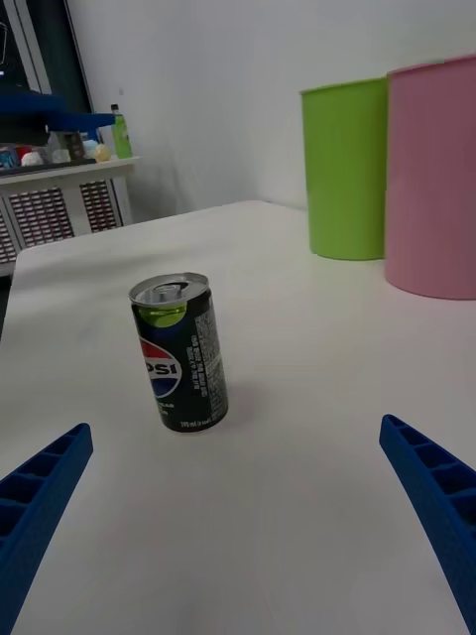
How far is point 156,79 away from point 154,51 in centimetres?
9.5

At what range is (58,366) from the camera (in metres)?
0.38

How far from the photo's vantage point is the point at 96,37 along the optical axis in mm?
2147

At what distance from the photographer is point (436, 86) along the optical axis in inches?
13.05

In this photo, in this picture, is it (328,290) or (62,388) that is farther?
(328,290)

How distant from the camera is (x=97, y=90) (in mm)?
2570

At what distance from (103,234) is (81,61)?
264.5 centimetres

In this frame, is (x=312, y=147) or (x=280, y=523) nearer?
(x=280, y=523)

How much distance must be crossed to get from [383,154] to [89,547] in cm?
49.5

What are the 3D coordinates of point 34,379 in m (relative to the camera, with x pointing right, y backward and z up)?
(-0.187, -0.363, -0.055)

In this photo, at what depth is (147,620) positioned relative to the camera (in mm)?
170

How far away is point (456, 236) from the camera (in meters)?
0.38

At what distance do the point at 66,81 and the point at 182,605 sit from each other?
11.184 feet

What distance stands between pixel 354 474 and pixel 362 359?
12.5 cm

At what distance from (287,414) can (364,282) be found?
0.26 meters

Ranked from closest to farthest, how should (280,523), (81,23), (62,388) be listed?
(280,523), (62,388), (81,23)

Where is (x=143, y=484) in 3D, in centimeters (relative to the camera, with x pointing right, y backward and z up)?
(-5.6, -23.8, -10.1)

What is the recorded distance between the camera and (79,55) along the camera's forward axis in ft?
8.92

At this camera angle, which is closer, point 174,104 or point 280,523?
point 280,523

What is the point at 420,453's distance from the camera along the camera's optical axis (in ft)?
0.40

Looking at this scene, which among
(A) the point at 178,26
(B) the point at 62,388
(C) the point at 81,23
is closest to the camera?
(B) the point at 62,388

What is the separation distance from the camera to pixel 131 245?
0.77 meters

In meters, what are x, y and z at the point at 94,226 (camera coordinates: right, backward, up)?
(-0.627, -1.753, 0.423)
